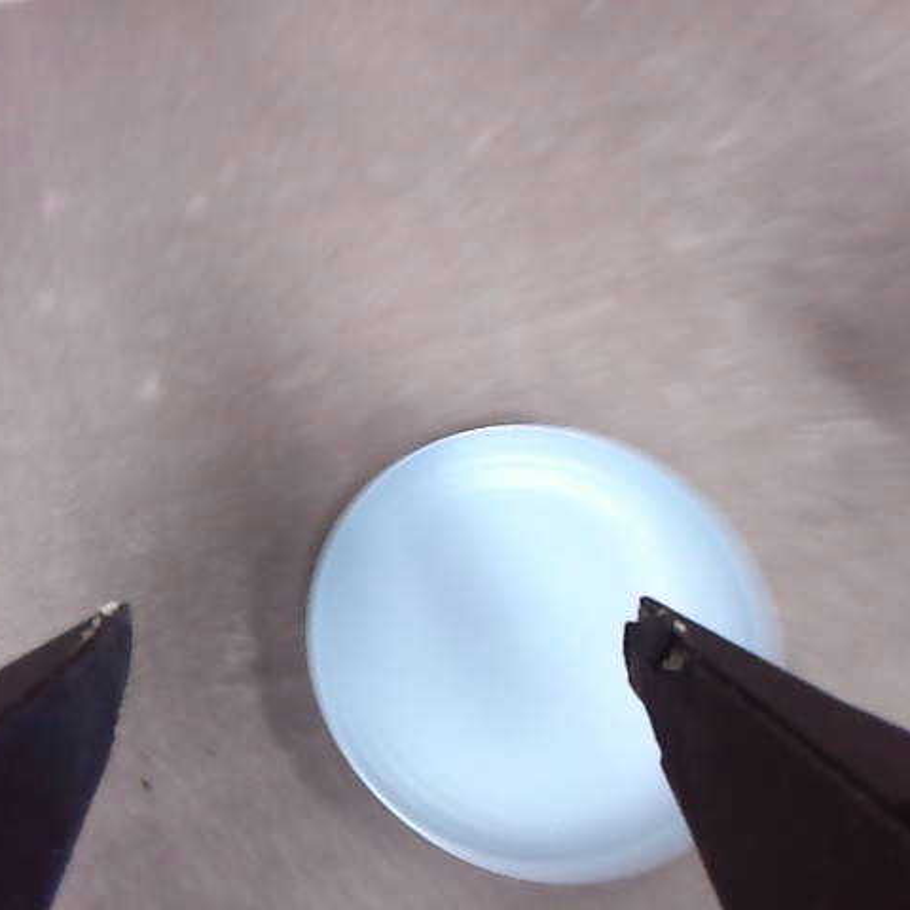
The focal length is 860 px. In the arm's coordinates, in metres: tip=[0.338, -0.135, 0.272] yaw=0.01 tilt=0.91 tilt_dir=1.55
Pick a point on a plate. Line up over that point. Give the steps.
Plate: at (484, 573)
Where the gripper would land: (367, 874)
Error right in the picture ≈ 0.054 m
Error up in the picture ≈ 0.124 m
Picture right, in the arm's axes = (cos(yaw), sin(yaw)) = (cos(0.01), sin(0.01)) = (1.000, 0.010)
Picture up, in the arm's axes = (-sin(yaw), cos(yaw)) = (-0.010, 1.000)
Move = error right · picture right + error up · picture up = 0.054 · (1.000, 0.010) + 0.124 · (-0.010, 1.000) = (0.053, 0.125) m
New position = tip + move = (0.338, -0.135) + (0.053, 0.125) = (0.391, -0.010) m
Distance to move = √(0.053² + 0.125²) = 0.136 m
Lined up before the move (within 0.02 m)? 0.136 ≥ 0.02, so no
